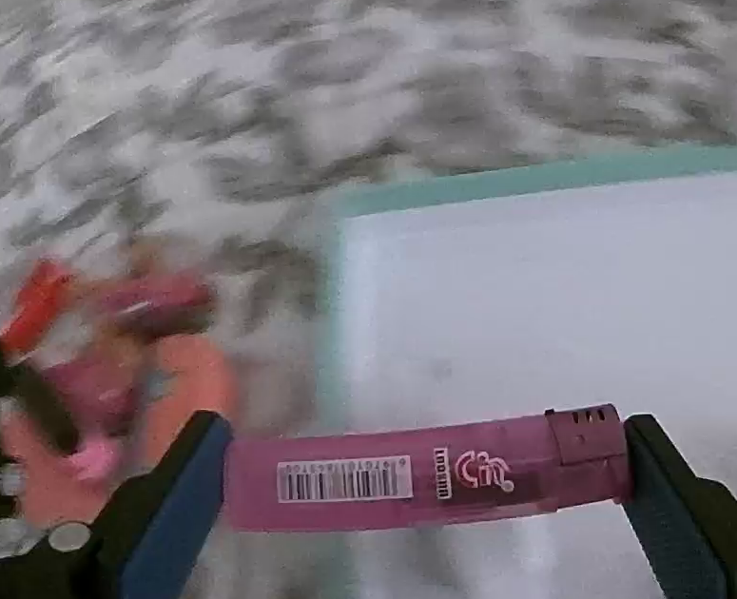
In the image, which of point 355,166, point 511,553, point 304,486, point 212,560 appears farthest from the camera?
point 355,166

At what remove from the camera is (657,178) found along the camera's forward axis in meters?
0.208

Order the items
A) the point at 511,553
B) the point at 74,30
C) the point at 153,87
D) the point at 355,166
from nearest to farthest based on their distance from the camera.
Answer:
the point at 511,553 < the point at 355,166 < the point at 153,87 < the point at 74,30

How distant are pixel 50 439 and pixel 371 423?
0.119 meters

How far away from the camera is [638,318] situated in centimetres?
20.2

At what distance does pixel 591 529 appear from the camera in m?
0.176

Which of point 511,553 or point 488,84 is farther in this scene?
point 488,84

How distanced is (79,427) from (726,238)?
0.260 meters

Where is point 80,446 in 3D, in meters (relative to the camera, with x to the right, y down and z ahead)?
(-0.104, 0.054, 0.188)

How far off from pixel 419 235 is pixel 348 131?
0.236 ft

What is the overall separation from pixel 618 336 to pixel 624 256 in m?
0.034

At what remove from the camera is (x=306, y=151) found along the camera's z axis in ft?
0.891

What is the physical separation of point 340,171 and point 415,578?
6.87 inches

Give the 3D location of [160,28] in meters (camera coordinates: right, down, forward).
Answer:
(-0.147, -0.183, 0.354)

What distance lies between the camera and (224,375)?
0.215 metres

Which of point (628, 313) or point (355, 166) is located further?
point (355, 166)

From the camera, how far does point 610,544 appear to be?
17.2cm

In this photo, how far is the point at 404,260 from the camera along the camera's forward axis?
232 mm

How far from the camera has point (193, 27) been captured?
1.128 ft

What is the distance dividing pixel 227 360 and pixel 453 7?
22.6 cm

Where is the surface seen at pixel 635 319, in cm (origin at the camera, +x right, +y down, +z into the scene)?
(9.9, 0.9, 20.2)

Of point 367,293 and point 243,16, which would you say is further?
point 243,16

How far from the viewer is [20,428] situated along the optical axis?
218 millimetres
